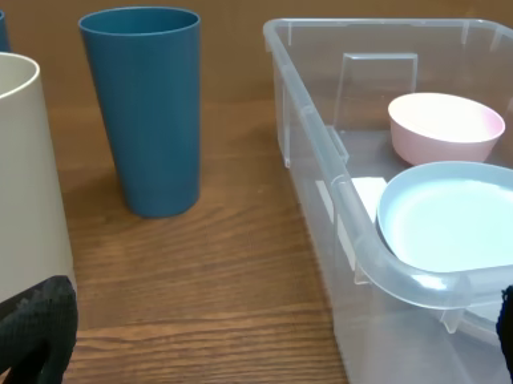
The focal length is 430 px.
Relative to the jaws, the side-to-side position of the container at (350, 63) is 67 mm to the right.
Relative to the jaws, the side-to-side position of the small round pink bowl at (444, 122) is 168 mm to the right.
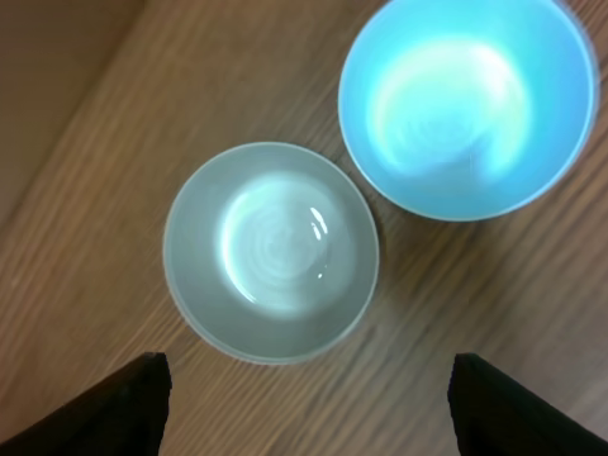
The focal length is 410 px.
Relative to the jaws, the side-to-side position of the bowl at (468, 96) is 97 mm to the right.
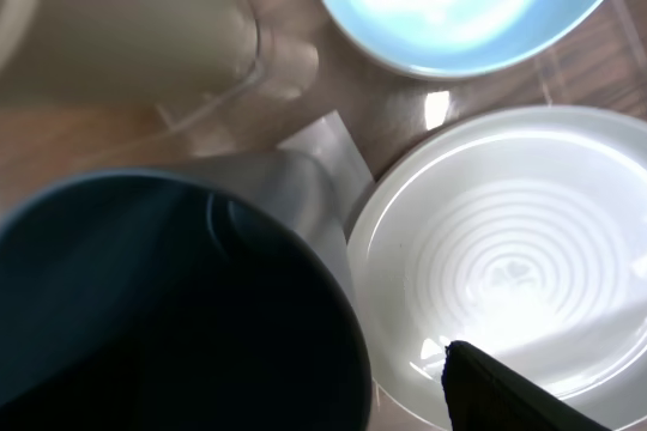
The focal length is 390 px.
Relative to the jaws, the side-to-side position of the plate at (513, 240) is 120 mm to the right.
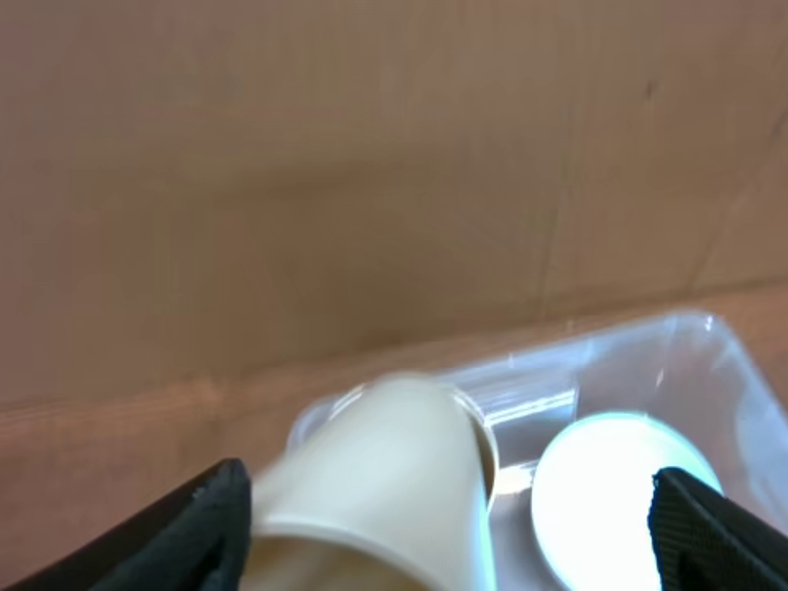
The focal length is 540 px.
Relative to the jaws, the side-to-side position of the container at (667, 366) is 134 mm to the right.
